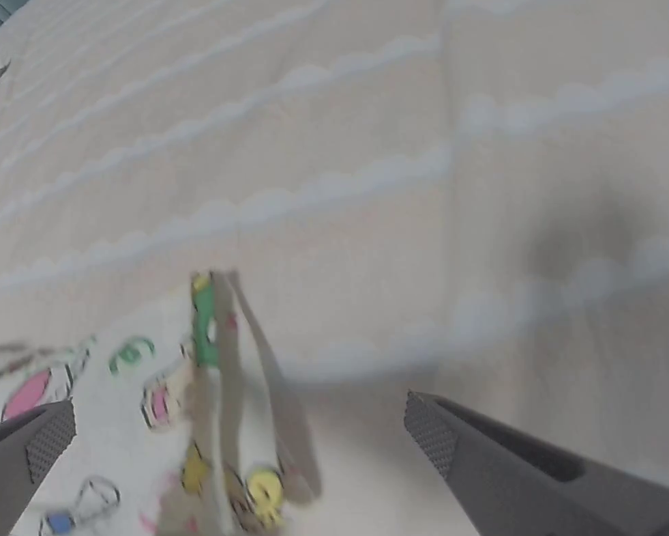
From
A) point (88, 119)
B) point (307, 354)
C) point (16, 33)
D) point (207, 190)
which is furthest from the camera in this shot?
point (16, 33)

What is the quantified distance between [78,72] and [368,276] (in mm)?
389

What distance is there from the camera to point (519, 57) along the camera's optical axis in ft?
0.51

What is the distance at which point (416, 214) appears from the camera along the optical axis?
150 mm

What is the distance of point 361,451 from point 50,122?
0.39 meters

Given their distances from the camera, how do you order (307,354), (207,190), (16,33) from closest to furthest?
(307,354)
(207,190)
(16,33)

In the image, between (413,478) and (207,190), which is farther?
(207,190)

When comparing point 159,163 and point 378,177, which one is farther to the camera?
point 159,163

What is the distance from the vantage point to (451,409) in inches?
3.44

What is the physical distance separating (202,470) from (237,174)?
140 millimetres

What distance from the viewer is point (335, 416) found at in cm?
13.2

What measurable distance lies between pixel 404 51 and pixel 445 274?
126mm

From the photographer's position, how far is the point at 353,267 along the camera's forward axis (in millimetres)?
149

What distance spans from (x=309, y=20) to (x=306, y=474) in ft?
0.84

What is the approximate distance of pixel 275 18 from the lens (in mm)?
217

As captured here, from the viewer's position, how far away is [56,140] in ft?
0.79

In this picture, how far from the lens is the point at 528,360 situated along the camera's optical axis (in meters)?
0.12

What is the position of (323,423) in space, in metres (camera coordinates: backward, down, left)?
(-0.132, 0.059, 0.002)

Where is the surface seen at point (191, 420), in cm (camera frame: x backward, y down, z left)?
(-11.8, 5.7, 4.9)

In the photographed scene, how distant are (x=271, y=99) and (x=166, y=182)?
0.264 feet

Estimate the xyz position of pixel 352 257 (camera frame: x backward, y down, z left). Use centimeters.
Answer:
(-15.1, -0.4, -0.7)

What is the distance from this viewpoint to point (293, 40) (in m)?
0.20

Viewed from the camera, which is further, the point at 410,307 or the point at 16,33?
the point at 16,33
